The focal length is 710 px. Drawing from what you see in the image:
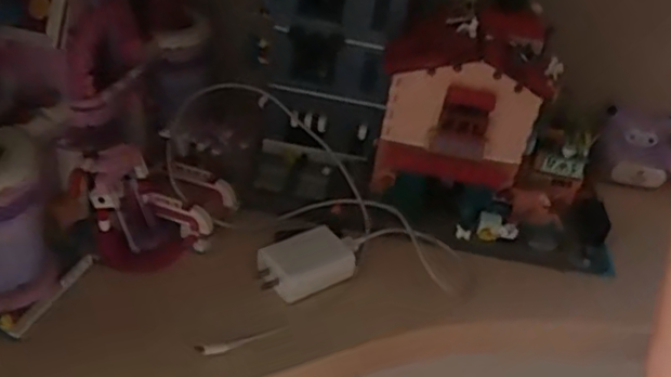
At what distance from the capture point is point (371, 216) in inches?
23.02

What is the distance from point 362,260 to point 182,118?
19.1 centimetres

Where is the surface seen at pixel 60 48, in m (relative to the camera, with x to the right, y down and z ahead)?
(-0.177, -0.090, 0.458)

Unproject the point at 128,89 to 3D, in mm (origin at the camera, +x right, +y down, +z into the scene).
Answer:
(-150, -72, 515)

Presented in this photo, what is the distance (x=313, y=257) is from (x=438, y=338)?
0.371 feet

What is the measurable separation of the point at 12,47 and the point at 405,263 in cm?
32.1

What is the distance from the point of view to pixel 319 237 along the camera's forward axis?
557mm

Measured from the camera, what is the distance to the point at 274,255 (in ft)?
1.735

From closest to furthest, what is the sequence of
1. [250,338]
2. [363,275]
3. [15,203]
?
1. [15,203]
2. [250,338]
3. [363,275]

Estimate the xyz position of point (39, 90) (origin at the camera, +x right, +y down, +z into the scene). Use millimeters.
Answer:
(-199, -66, 479)

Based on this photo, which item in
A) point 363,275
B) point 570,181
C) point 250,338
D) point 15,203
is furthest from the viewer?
point 570,181

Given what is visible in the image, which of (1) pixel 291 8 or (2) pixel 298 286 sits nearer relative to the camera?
(2) pixel 298 286

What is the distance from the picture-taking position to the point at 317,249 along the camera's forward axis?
1.773 ft

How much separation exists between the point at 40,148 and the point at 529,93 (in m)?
0.349

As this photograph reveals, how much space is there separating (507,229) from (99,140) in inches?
12.95

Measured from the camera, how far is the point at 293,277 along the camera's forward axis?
0.515m

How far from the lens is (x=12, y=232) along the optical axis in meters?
0.450

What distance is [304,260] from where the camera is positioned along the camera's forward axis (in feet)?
1.735

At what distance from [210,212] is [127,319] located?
0.363 ft

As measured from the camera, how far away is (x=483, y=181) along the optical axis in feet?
1.894

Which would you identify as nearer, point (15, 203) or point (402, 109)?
point (15, 203)

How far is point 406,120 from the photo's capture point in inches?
21.84
